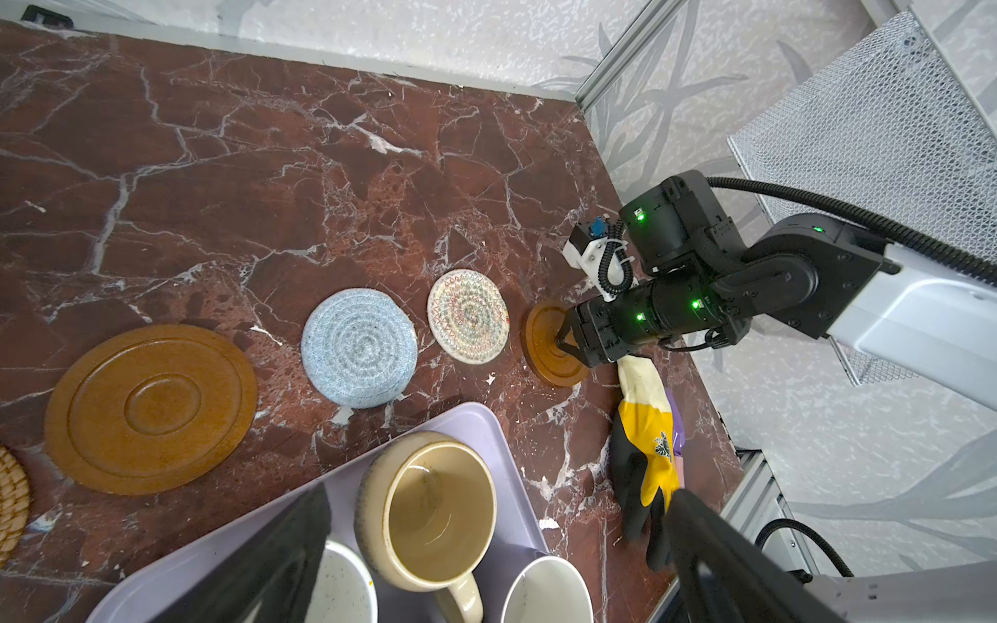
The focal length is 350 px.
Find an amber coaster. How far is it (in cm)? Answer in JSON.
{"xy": [150, 411], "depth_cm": 24.6}
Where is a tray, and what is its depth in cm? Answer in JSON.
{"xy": [140, 598], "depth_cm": 21.9}
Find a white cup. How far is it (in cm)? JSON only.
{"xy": [344, 598], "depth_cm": 21.3}
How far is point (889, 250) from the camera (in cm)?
22.2
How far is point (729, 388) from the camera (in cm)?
65.8
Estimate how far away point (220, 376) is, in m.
0.269
